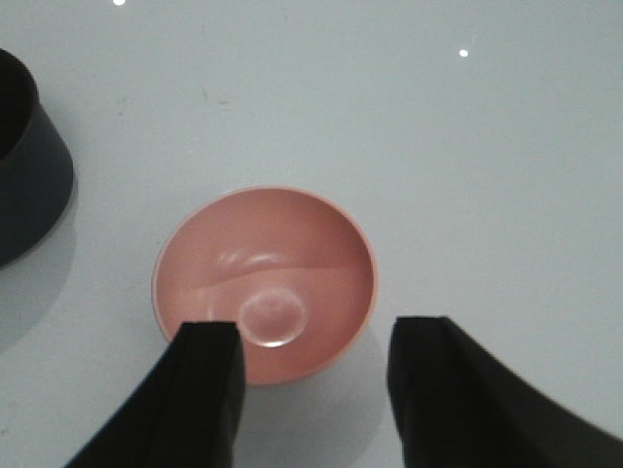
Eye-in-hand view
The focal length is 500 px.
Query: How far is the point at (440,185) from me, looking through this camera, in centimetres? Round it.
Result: about 41 cm
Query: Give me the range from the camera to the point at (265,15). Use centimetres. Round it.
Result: about 54 cm
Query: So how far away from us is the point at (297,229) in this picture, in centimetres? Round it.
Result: about 35 cm
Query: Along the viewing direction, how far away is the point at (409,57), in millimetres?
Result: about 500 mm
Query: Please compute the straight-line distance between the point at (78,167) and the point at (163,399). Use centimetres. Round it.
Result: about 40 cm
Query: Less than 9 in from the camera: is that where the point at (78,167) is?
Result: no
